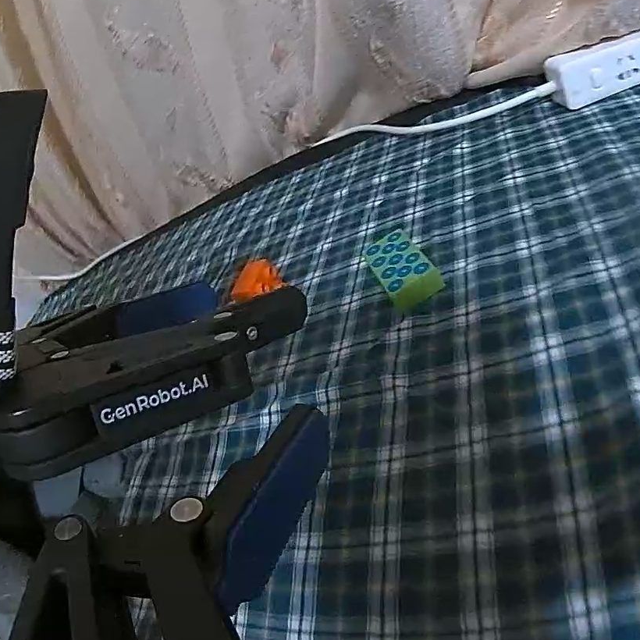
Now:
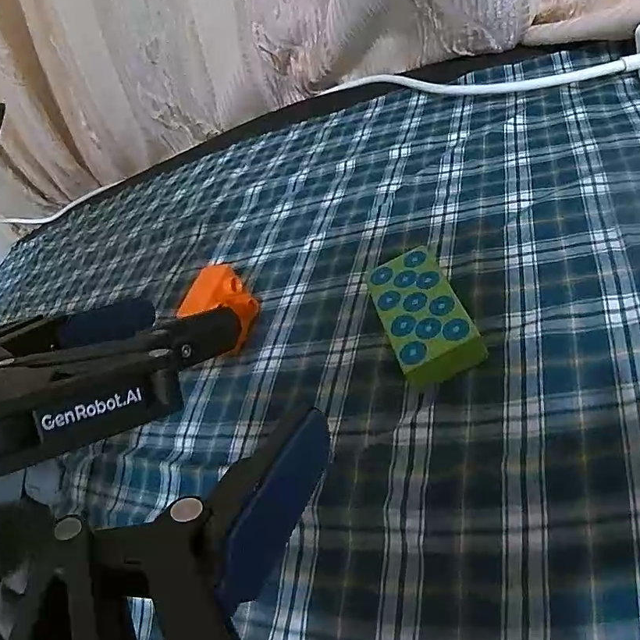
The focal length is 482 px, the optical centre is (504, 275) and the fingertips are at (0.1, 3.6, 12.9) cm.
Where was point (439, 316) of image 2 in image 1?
[411, 263]
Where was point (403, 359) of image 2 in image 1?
[390, 290]
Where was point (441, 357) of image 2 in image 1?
[412, 285]
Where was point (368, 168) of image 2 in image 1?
[358, 193]
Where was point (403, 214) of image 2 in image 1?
[386, 217]
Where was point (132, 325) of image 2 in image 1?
[192, 310]
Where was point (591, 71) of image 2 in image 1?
[515, 100]
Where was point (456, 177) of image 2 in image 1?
[421, 189]
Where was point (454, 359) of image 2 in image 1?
[422, 287]
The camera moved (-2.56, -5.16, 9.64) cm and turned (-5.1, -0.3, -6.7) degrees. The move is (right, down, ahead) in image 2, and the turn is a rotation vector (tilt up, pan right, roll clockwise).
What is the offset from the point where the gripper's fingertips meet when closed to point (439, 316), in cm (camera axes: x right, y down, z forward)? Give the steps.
In image 1: (411, 263)
Lens distortion: small
Without the rotation = (411, 263) rotated by (5.1, 0.3, 6.7) degrees = (418, 209)
Shift in y = 209 - 316 = -107 px
Pixels from centre = 209 - 275 = -66 px
Depth = (focal length × move down - pixels from centre × move ahead) / shift = (482 × (-5.16) - (-66) × 9.64) / (-107) = (-2487.12 - (-636.24)) / (-107) = -1850.88 / (-107) = 17.3 cm
Right of the camera = (x - centre x) × depth / focal length = (439 - 504) × 17.3 / 482 = -2.3 cm
Down from the camera = (y - centre y) × depth / focal length = (316 - 275) × 17.3 / 482 = 1.5 cm
From the fingertips = (right, down, depth) - fingertips = (-2.3, 1.5, 17.3) - (0.1, 3.6, 12.9) = (-2.4, -2.1, 4.4) cm
Between the fingers? no
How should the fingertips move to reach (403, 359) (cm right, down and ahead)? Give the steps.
In image 1: (390, 290)
Lens distortion: small
Without the rotation = (390, 290) rotated by (5.1, 0.3, 6.7) degrees = (394, 234)
Shift in y = 234 - 359 = -125 px
Pixels from centre = 234 - 275 = -41 px
Depth = (focal length × move down - pixels from centre × move ahead) / shift = (482 × (-5.16) - (-41) × 9.64) / (-125) = (-2487.12 - (-395.24)) / (-125) = -2091.88 / (-125) = 16.7 cm
Right of the camera = (x - centre x) × depth / focal length = (403 - 504) × 16.7 / 482 = -3.5 cm
Down from the camera = (y - centre y) × depth / focal length = (359 - 275) × 16.7 / 482 = 2.9 cm
From the fingertips = (right, down, depth) - fingertips = (-3.5, 2.9, 16.7) - (0.1, 3.6, 12.9) = (-3.6, -0.7, 3.8) cm
Between the fingers? no
